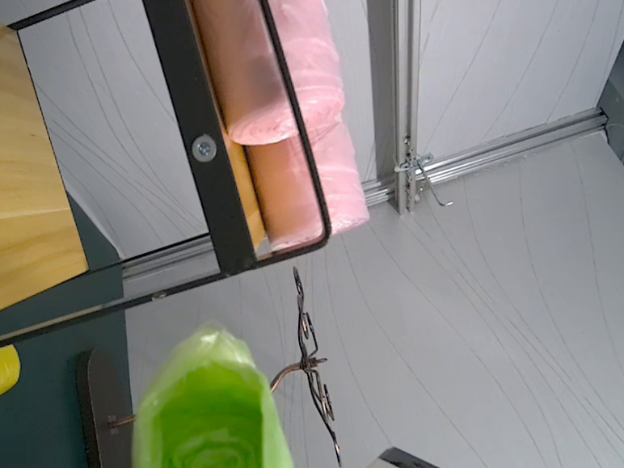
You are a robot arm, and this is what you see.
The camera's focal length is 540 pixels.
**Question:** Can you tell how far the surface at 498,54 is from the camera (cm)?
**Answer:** 91 centimetres

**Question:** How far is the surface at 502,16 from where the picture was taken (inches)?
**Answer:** 34 inches

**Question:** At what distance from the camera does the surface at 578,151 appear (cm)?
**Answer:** 109 centimetres

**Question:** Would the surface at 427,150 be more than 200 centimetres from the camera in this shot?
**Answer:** Nope

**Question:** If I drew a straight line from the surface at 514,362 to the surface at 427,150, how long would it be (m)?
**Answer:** 0.38 metres

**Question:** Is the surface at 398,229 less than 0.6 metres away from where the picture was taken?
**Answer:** Nope

